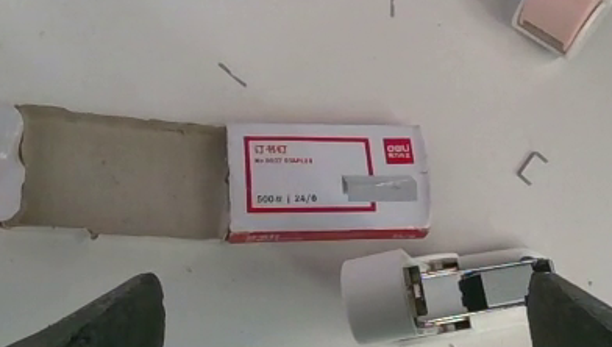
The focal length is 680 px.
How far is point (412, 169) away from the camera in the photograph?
0.230 metres

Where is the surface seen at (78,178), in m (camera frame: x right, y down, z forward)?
(-0.073, 0.002, 0.223)

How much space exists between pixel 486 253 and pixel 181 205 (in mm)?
106

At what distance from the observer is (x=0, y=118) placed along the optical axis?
0.218m

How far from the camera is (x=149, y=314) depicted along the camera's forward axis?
5.50 inches

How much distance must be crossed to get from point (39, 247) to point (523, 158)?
17.4 centimetres

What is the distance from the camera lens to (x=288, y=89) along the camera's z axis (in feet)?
0.810

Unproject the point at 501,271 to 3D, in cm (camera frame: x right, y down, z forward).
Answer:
(6.6, 3.3, 22.0)

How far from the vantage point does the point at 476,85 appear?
10.26 inches

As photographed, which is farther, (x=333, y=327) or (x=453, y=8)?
(x=453, y=8)

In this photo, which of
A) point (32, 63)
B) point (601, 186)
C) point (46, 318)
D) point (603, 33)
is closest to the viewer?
point (46, 318)

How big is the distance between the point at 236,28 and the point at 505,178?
0.374ft

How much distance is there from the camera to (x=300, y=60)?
251 millimetres

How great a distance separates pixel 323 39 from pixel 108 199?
9.7 cm

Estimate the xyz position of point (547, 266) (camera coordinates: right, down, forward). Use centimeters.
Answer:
(8.4, 3.2, 22.6)

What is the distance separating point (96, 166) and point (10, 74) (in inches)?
1.69

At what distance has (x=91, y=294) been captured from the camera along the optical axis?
0.214m

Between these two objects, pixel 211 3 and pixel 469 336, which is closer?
pixel 469 336

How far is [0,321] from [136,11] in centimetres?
11.3

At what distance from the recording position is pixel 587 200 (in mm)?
254

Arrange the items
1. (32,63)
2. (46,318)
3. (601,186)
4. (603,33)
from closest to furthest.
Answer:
(46,318), (32,63), (601,186), (603,33)

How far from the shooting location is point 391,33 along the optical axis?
0.261 meters
